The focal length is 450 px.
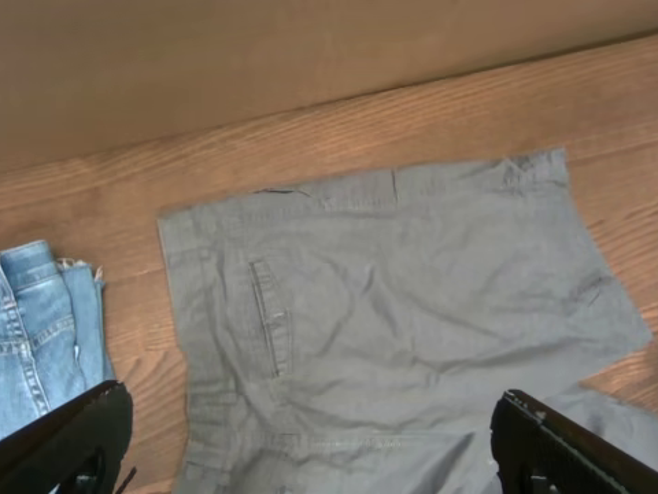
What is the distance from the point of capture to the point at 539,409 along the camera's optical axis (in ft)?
0.27

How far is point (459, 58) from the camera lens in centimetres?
60.6

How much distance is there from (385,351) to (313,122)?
0.30m

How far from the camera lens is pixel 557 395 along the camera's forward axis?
0.51 meters

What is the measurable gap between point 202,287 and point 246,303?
5.3 centimetres

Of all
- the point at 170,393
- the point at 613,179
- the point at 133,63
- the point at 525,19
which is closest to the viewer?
the point at 133,63

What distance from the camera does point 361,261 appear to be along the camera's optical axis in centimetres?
53.1

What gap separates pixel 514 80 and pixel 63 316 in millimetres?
655

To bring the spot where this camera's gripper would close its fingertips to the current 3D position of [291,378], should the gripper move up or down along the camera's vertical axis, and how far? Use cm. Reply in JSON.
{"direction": "down", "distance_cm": 10.7}

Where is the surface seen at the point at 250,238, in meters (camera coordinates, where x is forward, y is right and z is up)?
(0.523, -0.093, 0.011)

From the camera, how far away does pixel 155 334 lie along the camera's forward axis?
473 mm

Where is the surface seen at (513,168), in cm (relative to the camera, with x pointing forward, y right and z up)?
(60.1, 24.5, 10.5)

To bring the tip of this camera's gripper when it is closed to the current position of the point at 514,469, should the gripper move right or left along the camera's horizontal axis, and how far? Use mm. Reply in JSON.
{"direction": "right", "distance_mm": 40}

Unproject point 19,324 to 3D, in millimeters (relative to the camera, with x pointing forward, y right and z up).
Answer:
(409, -293, -73)

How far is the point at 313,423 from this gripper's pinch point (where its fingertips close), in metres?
0.40

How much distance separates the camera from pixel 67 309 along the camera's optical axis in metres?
0.43

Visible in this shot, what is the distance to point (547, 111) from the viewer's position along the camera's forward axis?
2.108 ft

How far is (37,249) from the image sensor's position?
41.9cm

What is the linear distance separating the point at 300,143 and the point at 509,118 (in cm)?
29.7

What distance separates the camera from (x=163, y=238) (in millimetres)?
508

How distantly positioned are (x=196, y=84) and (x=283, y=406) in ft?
1.15

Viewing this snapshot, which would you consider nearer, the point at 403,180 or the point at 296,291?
the point at 296,291

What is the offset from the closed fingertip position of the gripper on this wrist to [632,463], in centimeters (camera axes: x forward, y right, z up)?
(-3.1, 4.7, 0.3)

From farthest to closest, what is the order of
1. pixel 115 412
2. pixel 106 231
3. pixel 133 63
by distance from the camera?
1. pixel 106 231
2. pixel 133 63
3. pixel 115 412

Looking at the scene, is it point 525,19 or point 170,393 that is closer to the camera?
point 170,393

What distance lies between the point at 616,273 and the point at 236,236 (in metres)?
0.48

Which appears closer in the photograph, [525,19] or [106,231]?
[106,231]
